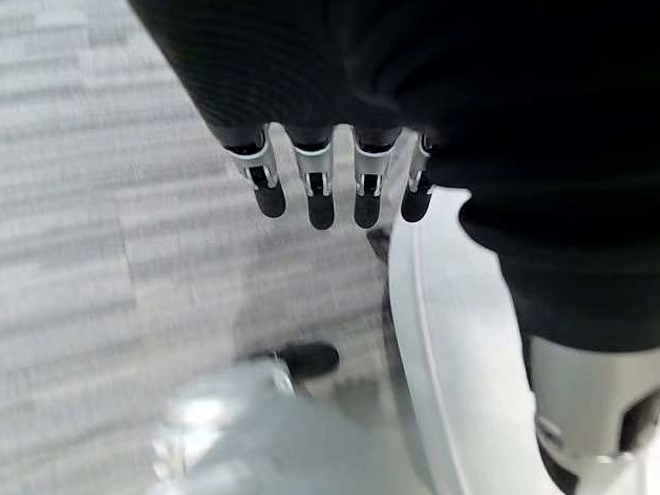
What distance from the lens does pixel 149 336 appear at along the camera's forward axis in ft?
1.76

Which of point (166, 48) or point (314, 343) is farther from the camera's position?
point (314, 343)

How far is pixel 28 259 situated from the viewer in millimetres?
546

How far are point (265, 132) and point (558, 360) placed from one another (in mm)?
114

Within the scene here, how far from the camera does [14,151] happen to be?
596 millimetres

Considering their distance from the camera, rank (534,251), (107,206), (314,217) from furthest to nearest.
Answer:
(107,206), (314,217), (534,251)

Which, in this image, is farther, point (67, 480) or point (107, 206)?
point (107, 206)

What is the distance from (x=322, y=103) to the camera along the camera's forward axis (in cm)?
7.5

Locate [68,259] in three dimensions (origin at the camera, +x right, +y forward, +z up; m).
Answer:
(-0.430, 0.556, -0.021)

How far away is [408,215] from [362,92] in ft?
0.41

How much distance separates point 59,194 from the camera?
1.922ft

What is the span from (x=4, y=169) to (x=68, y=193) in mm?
114

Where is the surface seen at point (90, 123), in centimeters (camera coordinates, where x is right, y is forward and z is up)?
(-44.3, 63.6, 22.9)

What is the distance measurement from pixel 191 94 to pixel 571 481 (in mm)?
130

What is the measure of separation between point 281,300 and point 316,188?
1.461 ft

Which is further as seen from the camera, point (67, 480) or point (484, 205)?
point (67, 480)

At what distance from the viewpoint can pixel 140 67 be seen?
692mm

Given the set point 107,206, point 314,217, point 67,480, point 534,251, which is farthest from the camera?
point 107,206

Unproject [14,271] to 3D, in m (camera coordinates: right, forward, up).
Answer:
(-0.505, 0.537, -0.039)

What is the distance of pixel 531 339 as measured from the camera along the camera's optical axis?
7.0 cm

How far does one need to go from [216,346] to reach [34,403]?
0.27 m

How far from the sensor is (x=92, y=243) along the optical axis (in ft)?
1.87

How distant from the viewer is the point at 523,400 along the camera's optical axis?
26.6 centimetres
